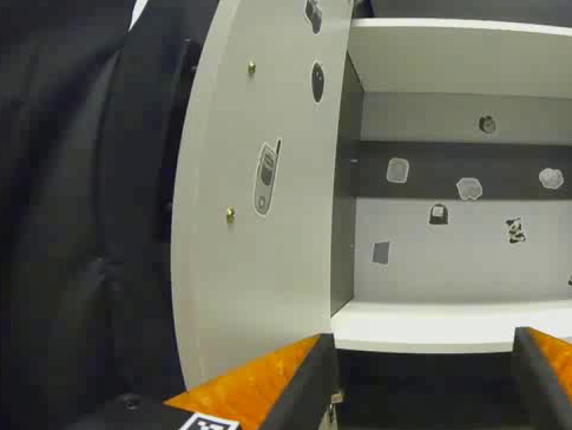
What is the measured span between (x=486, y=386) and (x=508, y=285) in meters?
0.270

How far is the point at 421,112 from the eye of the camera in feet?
2.190

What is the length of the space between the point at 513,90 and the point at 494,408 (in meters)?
0.709

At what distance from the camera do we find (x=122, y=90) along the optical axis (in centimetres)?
107.3

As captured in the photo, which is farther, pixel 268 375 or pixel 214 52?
pixel 214 52

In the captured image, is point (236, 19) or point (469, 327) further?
point (469, 327)

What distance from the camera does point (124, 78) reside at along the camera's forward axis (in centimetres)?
107.9

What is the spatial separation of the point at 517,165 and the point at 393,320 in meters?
0.401

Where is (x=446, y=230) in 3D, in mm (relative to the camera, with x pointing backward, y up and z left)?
(-646, -38, -290)

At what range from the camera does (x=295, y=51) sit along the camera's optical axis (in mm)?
288

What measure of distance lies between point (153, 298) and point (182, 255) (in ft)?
3.487

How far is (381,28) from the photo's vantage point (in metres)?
0.477

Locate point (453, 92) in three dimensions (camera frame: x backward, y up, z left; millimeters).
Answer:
(-650, 273, -320)

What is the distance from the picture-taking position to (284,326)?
0.993 feet

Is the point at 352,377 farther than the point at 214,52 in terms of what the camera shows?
Yes

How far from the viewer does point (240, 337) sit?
22.5 centimetres

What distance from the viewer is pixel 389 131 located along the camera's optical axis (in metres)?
0.689

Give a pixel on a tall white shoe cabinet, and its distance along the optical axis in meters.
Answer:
(497,58), 0.484 meters
